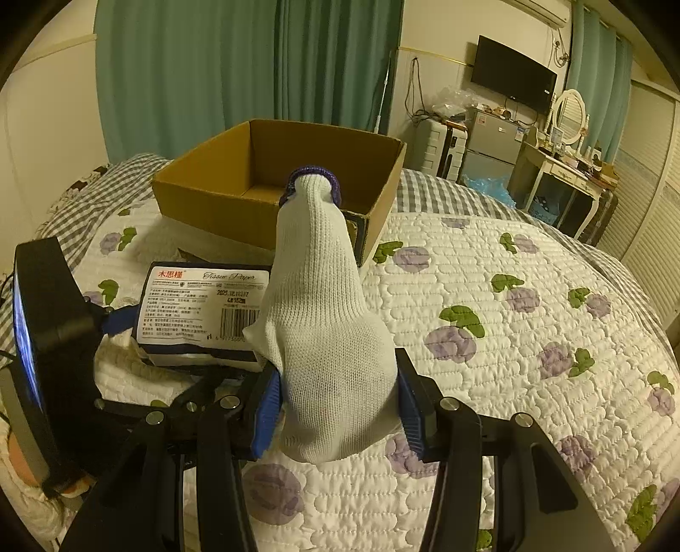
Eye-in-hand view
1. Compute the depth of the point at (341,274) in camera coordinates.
10.4 cm
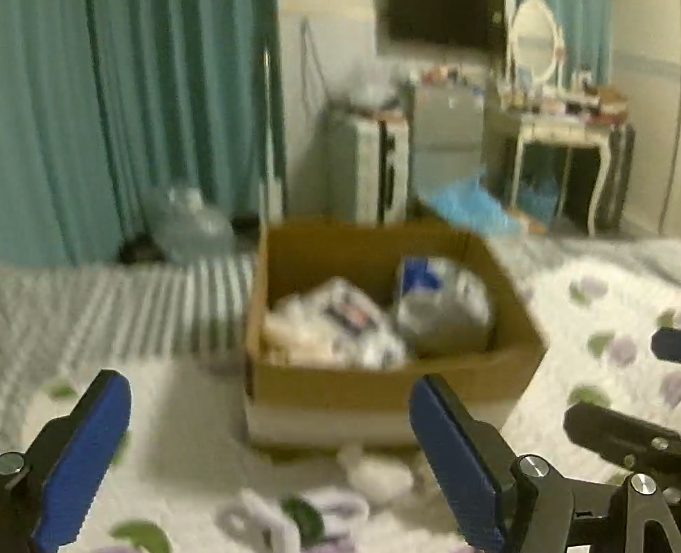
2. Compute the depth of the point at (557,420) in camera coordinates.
34.2 cm
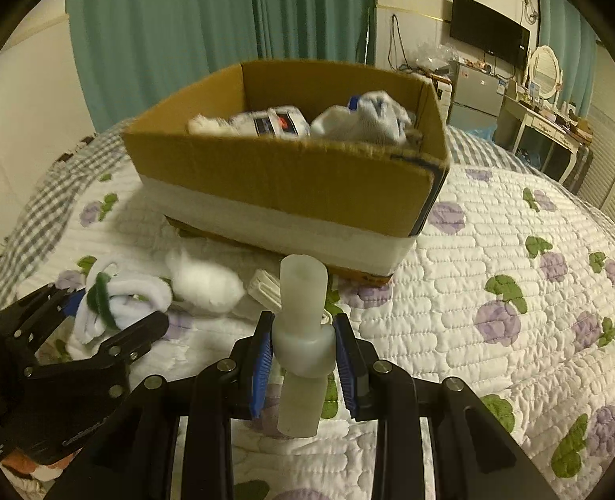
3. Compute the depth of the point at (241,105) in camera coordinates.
25.5 cm
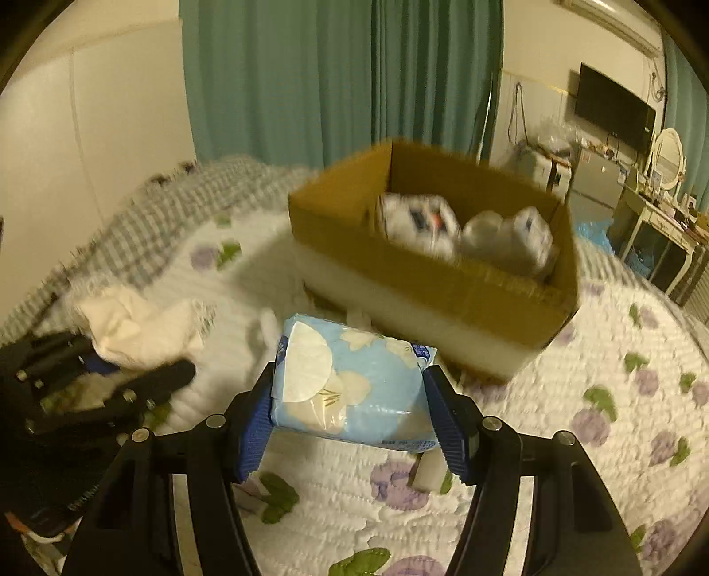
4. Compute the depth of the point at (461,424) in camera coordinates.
7.2 cm
